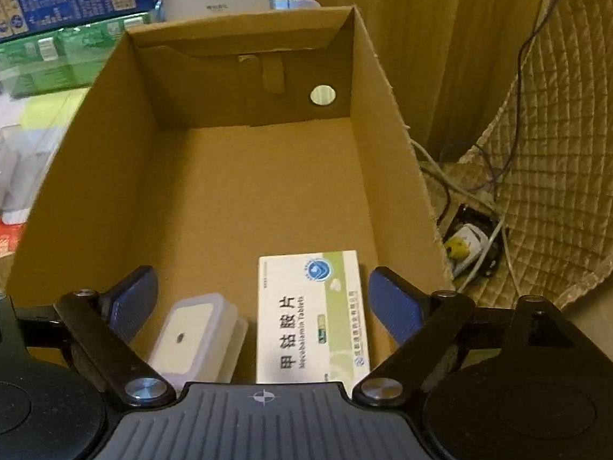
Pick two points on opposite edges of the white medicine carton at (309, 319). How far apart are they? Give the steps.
Physical size ≈ 6.9 cm
Edges: (257, 319), (365, 319)
Apparent size = 365 - 257 = 108 px
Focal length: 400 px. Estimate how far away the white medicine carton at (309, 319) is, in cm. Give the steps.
Distance = focal length · physical size / apparent size = 400 · 6.9 / 108 = 25.6 cm
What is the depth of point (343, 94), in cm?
38.2
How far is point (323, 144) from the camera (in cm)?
38.4
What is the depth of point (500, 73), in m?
0.71
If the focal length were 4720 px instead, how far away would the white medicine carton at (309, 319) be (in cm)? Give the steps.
Distance = focal length · physical size / apparent size = 4720 · 6.9 / 108 = 301.6 cm
